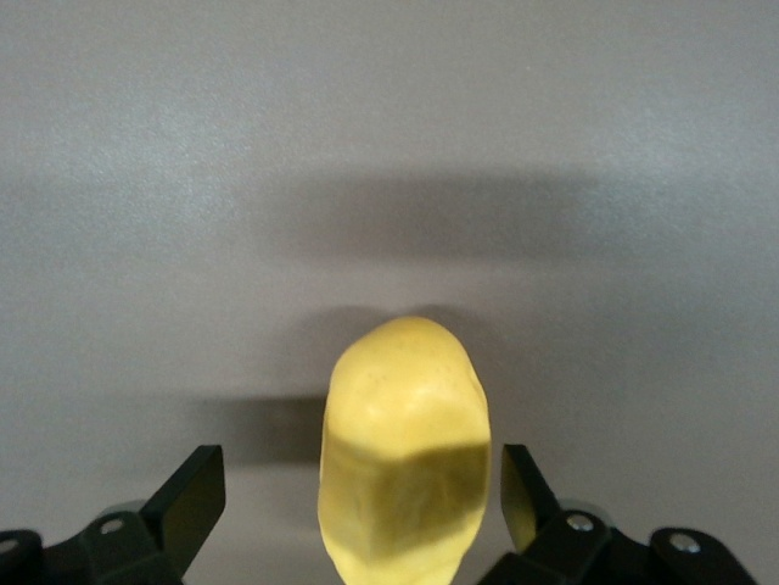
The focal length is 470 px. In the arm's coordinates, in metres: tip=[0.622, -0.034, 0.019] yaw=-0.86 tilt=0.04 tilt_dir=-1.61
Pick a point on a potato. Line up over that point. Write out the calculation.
Potato: at (404, 390)
Where the gripper would land: (363, 476)
Error right in the picture ≈ 0.012 m
Error up in the picture ≈ 0.043 m
Picture right, in the arm's axes = (cos(yaw), sin(yaw)) = (cos(-0.86), sin(-0.86)) = (0.652, -0.758)
Picture up, in the arm's axes = (-sin(yaw), cos(yaw)) = (0.758, 0.652)
Move = error right × picture right + error up × picture up = 0.012 × (0.652, -0.758) + 0.043 × (0.758, 0.652) = (0.040, 0.019) m
New position = tip + move = (0.622, -0.034) + (0.040, 0.019) = (0.662, -0.015) m
Length of the move = √(0.040² + 0.019²) = 0.044 m
Lined up to begin with (within 0.02 m)? 0.044 ≥ 0.02, so no
